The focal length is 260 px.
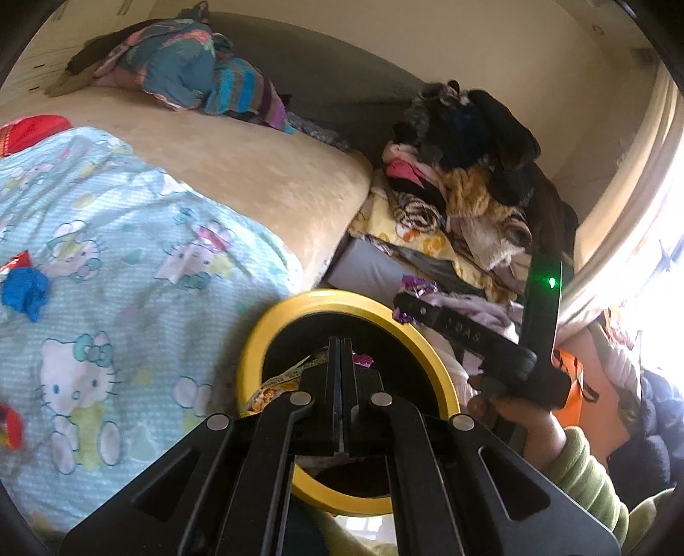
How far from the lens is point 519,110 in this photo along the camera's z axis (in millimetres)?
1123

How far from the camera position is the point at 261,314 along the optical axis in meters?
0.290

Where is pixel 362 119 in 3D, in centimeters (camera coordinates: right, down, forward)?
(12.4, -88.6, 123.6)

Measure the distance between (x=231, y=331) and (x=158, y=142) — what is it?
572 millimetres

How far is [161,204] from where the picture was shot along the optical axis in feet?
0.938

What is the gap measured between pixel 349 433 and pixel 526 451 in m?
0.167

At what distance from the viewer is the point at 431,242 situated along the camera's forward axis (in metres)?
0.941

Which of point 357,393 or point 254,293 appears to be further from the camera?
point 254,293

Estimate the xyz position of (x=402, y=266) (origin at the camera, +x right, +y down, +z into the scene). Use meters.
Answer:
(0.245, -0.057, 1.004)

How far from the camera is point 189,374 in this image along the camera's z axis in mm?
192

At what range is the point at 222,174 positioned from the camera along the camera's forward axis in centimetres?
48.4

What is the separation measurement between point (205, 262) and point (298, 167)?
20.86 inches

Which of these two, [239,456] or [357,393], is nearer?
[239,456]

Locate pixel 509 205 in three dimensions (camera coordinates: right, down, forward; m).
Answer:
(0.602, -0.267, 0.762)

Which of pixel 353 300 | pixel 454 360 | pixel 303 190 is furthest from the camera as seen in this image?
pixel 454 360

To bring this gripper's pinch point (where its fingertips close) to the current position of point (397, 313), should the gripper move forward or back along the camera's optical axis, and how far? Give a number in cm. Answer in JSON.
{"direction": "forward", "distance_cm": 10.4}

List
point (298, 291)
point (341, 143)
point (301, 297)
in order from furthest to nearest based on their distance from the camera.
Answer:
point (341, 143) > point (298, 291) > point (301, 297)

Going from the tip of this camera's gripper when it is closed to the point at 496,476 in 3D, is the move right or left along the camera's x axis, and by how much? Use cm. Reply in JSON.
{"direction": "right", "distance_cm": 4.2}

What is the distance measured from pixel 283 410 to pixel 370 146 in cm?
147.1

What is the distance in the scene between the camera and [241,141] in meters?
0.673

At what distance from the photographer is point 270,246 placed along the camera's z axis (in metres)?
0.400

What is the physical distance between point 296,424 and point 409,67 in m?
1.804

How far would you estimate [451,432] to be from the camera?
0.061 metres

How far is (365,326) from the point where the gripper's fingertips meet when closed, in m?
0.233

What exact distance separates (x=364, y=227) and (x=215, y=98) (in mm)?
782

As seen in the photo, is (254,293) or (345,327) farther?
(345,327)

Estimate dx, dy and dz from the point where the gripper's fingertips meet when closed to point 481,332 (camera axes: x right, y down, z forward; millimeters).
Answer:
(96, 0, 27)
